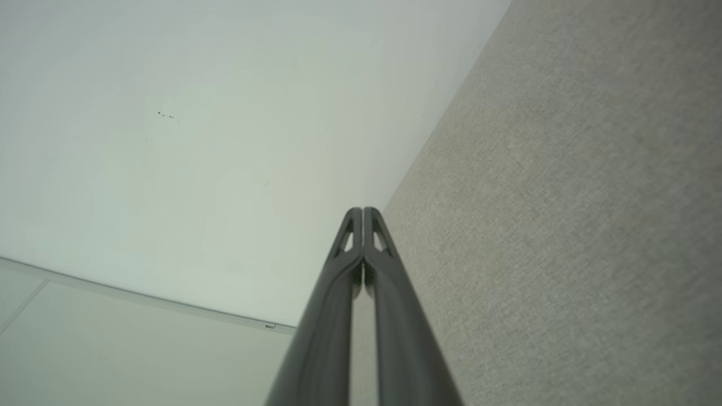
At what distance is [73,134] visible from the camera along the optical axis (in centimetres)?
61.1

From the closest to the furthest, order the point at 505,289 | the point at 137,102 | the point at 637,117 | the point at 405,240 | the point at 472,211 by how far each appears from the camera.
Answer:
the point at 637,117, the point at 505,289, the point at 472,211, the point at 405,240, the point at 137,102

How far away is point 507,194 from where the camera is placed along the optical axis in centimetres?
21.7

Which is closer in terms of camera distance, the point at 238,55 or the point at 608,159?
the point at 608,159

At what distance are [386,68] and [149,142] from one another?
1.937 ft

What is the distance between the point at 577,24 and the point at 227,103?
0.612 metres

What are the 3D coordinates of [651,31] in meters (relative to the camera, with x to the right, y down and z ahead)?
(0.172, -0.099, 0.153)

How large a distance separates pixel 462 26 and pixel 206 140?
1.980 ft

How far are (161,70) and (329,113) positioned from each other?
0.360m

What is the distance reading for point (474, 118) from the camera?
30.7 centimetres

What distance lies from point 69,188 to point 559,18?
41.19 inches

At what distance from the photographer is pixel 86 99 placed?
23.00 inches

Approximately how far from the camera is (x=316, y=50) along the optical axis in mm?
541

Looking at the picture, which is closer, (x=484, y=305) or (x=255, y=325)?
(x=484, y=305)

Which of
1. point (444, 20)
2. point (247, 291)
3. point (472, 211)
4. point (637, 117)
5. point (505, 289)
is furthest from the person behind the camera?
point (247, 291)

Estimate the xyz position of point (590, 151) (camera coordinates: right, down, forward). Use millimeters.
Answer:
(142, -29, 167)

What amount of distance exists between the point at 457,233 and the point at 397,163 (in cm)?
42.4

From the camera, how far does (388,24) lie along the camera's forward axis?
1.677 feet

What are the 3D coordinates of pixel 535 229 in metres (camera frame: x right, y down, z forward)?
(0.118, 0.021, 0.185)

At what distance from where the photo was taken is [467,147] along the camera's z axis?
0.976 ft

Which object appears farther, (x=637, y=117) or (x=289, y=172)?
(x=289, y=172)

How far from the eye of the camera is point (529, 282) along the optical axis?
0.177m

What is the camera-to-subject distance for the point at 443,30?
0.512 m
